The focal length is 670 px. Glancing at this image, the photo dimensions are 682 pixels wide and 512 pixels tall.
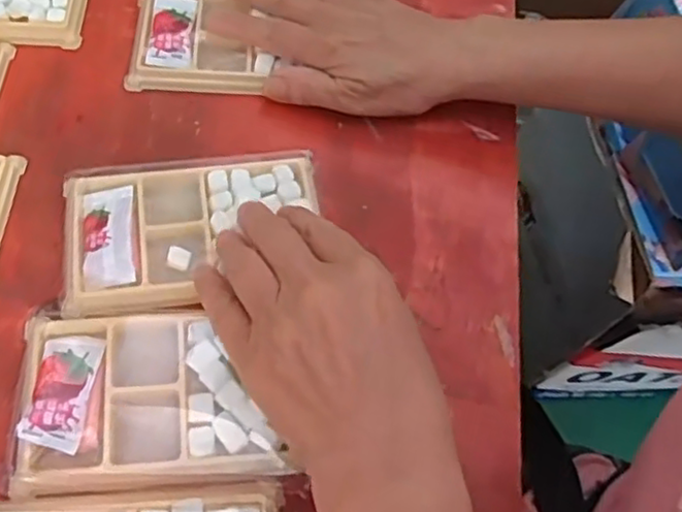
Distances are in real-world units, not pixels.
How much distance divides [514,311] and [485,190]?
2.79 inches

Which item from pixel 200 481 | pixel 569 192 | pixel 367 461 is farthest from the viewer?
pixel 569 192

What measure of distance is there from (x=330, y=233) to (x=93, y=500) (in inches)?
6.12

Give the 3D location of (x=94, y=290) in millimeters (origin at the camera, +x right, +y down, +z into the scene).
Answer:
(-123, 17, 325)

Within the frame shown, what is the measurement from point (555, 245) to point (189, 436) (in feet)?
2.413

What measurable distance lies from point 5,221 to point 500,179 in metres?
0.278

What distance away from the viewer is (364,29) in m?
0.385

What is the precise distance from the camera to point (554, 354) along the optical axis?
0.931 m

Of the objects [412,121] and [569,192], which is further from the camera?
[569,192]

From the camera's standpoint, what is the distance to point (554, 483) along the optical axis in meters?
0.409

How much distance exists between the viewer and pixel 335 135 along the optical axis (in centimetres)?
39.8

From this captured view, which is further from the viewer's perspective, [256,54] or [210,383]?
[256,54]

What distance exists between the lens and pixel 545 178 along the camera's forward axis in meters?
0.958

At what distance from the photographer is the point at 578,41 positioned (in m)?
0.371

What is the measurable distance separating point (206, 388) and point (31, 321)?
93 mm

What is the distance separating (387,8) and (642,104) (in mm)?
151

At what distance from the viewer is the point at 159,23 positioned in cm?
40.0

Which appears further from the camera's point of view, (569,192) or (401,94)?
(569,192)

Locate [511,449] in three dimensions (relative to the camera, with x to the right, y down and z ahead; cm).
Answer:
(7.6, 8.7, 33.6)

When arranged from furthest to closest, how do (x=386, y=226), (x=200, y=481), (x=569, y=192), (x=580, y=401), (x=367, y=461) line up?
(x=580, y=401), (x=569, y=192), (x=386, y=226), (x=200, y=481), (x=367, y=461)

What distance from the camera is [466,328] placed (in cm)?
36.0

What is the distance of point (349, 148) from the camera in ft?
1.297

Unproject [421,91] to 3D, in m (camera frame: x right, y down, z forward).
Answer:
(0.045, -0.095, 0.382)
